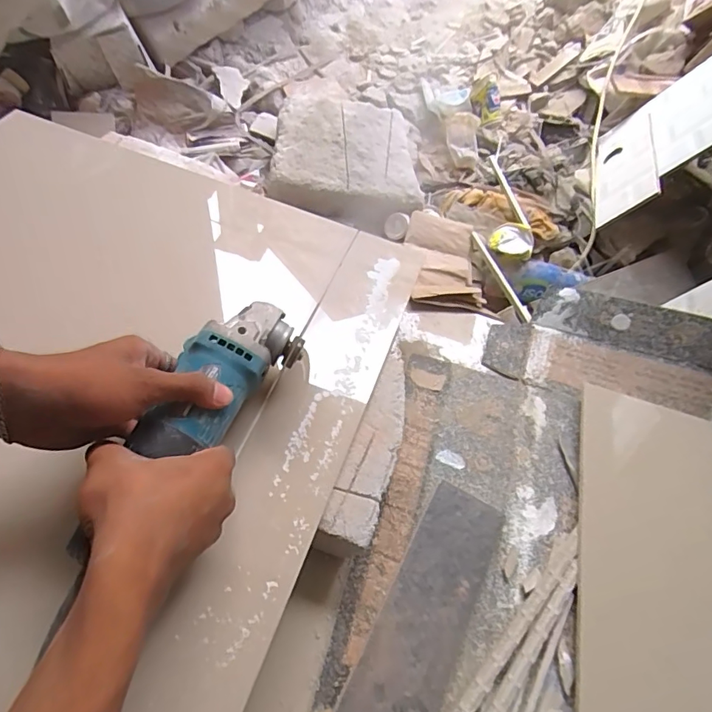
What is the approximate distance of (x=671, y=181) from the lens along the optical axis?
2.673 feet

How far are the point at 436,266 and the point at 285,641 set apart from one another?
534mm

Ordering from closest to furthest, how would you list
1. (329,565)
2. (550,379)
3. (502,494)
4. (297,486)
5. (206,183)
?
(297,486) < (329,565) < (502,494) < (550,379) < (206,183)

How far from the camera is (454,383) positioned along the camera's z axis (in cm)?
59.9

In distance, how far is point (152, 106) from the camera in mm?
844

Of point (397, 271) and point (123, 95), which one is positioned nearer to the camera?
point (397, 271)

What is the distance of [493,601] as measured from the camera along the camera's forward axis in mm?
468

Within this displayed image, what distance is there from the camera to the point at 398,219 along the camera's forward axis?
79.0 cm

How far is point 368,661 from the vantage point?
0.420 meters

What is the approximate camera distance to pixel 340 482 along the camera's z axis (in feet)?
1.431

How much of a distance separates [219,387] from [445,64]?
3.342 ft

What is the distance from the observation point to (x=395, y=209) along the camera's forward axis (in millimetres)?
796

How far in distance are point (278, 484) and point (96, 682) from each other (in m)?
0.207

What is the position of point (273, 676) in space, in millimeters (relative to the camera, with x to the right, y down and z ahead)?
(-71, 276, 413)

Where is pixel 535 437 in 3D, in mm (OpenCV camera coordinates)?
(204, 93, 568)

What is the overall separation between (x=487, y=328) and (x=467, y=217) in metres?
0.248

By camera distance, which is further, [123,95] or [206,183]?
[206,183]

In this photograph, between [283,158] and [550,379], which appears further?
[283,158]

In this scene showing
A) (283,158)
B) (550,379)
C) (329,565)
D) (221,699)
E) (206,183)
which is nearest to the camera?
(221,699)

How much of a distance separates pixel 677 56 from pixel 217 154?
2.953 ft

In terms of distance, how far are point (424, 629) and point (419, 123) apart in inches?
34.88

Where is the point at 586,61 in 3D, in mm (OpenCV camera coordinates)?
(458, -589, 997)

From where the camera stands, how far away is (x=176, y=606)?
1.175 feet
